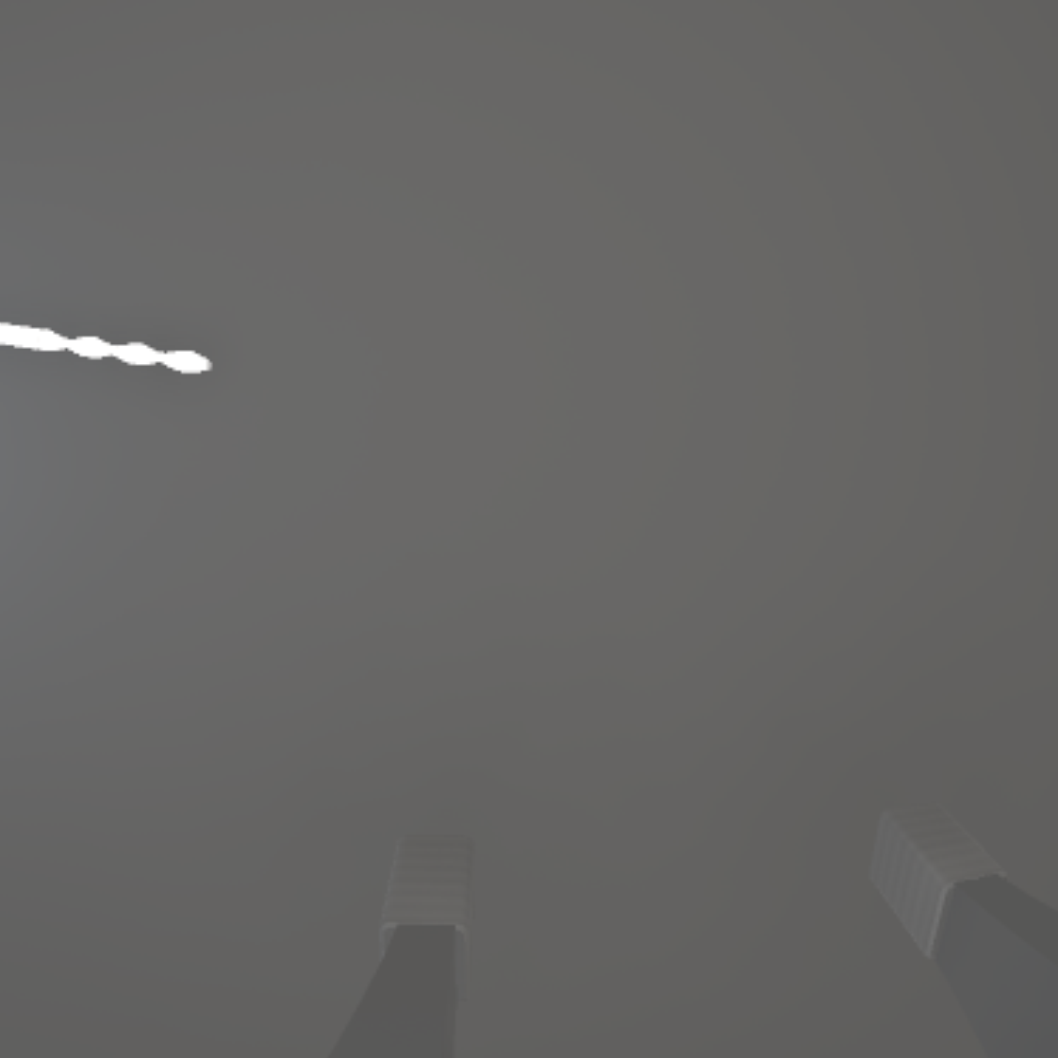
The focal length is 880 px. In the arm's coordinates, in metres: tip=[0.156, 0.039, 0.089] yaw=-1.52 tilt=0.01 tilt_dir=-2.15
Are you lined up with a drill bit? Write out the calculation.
Drill bit: pixel (57, 343)
Spot straight below the gripper: (660, 805)
Gap right in the image ≈ -0.088 m
Gap up in the image ≈ 0.070 m
Image right, in the arm's axes = (cos(yaw), sin(yaw)) = (cos(-1.52), sin(-1.52)) = (0.051, -0.999)
Image up, in the arm's axes = (-sin(yaw), cos(yaw)) = (0.999, 0.051)
Move = gap right × image right + gap up × image up = -0.088 × (0.051, -0.999) + 0.070 × (0.999, 0.051) = (0.065, 0.091) m
Target = tip + move = (0.156, 0.039) + (0.065, 0.091) = (0.221, 0.130) m
Distance to move = √(0.065² + 0.091²) = 0.112 m
Lined up (within 0.02 m)? 0.112 ≥ 0.02, so no
